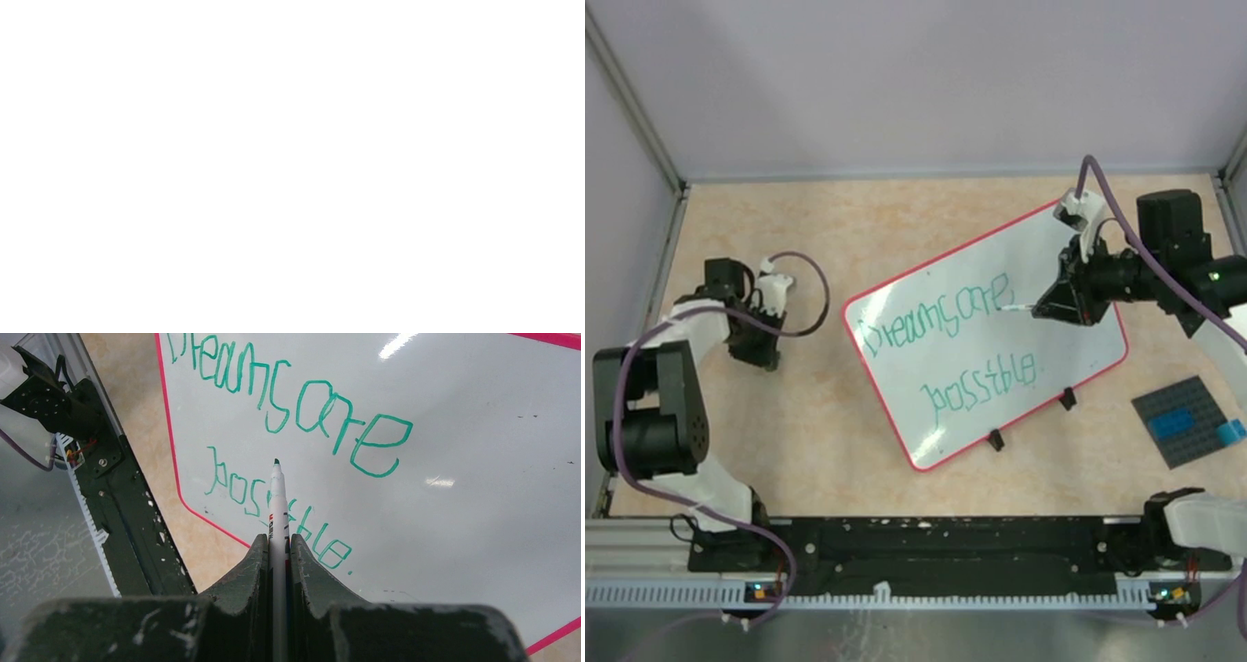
Input: Which sits in front relative to the camera, point x=471, y=576 or the white marker located at x=277, y=518? Answer in a sentence.
Output: It's the white marker located at x=277, y=518.
Input: I need to know which of point x=142, y=577 and point x=226, y=505 is farther from the camera. Answer in a sentence.
Output: Point x=142, y=577 is the farther one.
Input: Is the camera more than 5 centimetres away from point x=69, y=632? (Y/N)
Output: N
Input: how far is the white marker located at x=277, y=518 from point x=226, y=505 in real life
Tell me briefly.
Output: About 23.9 centimetres.
Input: Which is at a greater distance from the camera, point x=68, y=397 or point x=358, y=457? Tell me briefly.
Output: Point x=68, y=397.
Input: Kindly provide the distance between point x=142, y=577 and point x=260, y=563. Tell me briefly.
Output: ~43.8 centimetres
